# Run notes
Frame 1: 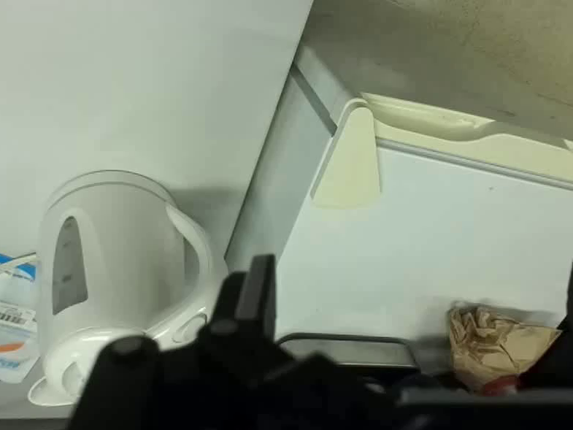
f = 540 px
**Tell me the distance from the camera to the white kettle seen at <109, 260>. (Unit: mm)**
I'd say 538 millimetres.

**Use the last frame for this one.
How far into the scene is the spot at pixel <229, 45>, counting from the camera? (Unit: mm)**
It's 597 millimetres away.

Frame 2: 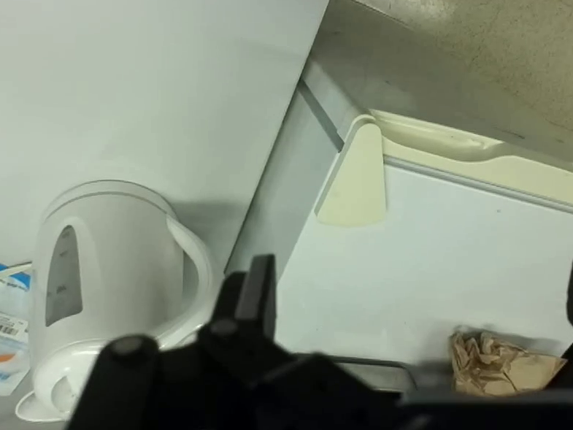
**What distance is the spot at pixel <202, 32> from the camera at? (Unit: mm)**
Its depth is about 569 millimetres.

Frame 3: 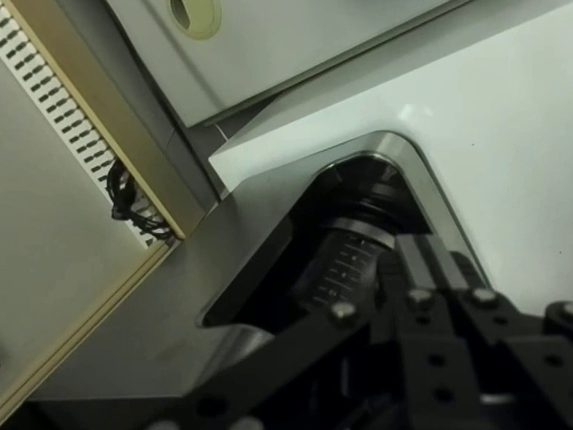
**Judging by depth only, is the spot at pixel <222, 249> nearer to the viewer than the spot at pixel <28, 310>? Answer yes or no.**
Yes

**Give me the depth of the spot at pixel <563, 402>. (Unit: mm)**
The camera is 85 millimetres from the spot at pixel <563, 402>.

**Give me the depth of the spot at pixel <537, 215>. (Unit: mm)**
About 435 millimetres from the camera.

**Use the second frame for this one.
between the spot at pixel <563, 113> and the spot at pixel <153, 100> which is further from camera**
the spot at pixel <563, 113>

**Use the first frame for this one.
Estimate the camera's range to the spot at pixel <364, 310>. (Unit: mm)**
Roughly 689 millimetres.

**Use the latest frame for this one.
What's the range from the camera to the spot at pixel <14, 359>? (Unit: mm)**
That's 531 millimetres.

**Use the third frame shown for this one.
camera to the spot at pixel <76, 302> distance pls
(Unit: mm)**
I'd estimate 591 millimetres.

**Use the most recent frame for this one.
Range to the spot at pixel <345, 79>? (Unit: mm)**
Maybe 531 millimetres.

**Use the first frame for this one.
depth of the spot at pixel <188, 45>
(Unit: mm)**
588 millimetres or so.

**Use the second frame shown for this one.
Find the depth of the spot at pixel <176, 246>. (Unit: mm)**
Approximately 624 millimetres.

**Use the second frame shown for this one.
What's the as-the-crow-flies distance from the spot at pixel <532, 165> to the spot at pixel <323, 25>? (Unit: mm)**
They're about 437 millimetres apart.

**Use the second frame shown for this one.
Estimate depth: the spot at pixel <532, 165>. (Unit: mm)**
That's 577 millimetres.

